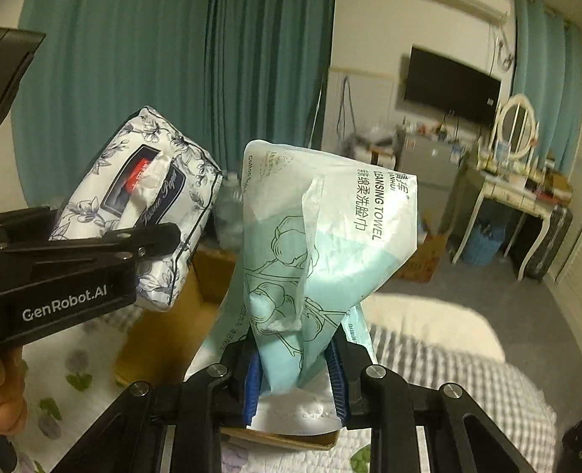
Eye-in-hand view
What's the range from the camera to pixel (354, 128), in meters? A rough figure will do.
1.77 metres

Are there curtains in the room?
Yes, there are teal curtains in the background.

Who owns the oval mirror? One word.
Unknown

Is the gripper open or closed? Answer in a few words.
Closed around a pack

